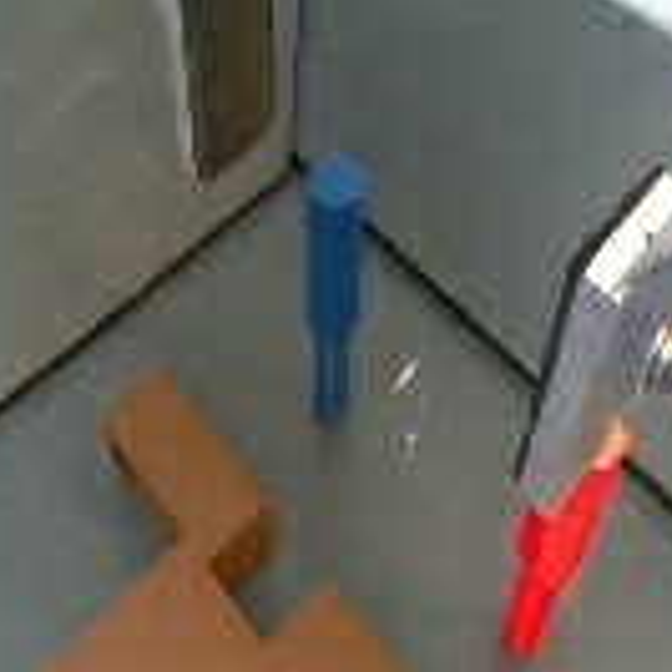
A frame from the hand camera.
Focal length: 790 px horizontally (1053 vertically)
(1) Is the T-shaped block at column 250, row 649 less than 6.5 inches out from the lens?
Solution: No
(2) Could you estimate how far the surface at column 73, row 401 is from the camera? (Unit: inches) Just the number.
Solution: 14.4
(3) I want to know how far the surface at column 260, row 164 is from the camera. (Unit: inches) Just the number.
Solution: 17.1
(4) Next, the distance between the T-shaped block at column 250, row 649 and the surface at column 487, row 553. (Unit: inches) Just the number.
Solution: 4.4
(5) I'd like to know which is nearer the camera: the surface at column 487, row 553 or the surface at column 522, row 199.
Solution: surface at column 487, row 553
(6) The surface at column 179, row 224 closer than 9 inches to the lens?
Solution: No
